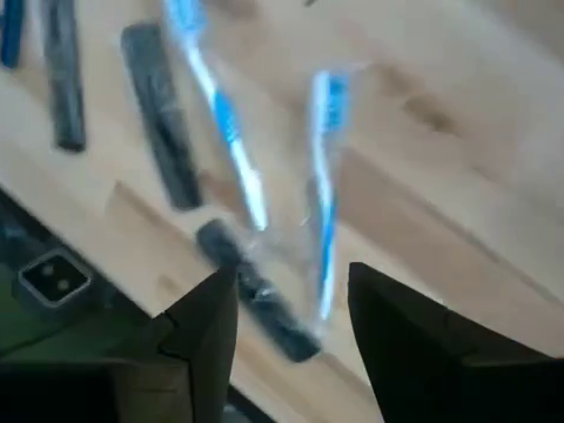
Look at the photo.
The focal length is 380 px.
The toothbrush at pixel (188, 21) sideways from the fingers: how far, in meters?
0.05 meters left to line up with the toothbrush at pixel (188, 21).
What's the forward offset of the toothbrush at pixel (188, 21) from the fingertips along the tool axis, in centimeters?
15 centimeters ahead.
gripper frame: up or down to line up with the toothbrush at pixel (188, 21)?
In the gripper's frame, pointing straight at the toothbrush at pixel (188, 21) requires the gripper to move up.
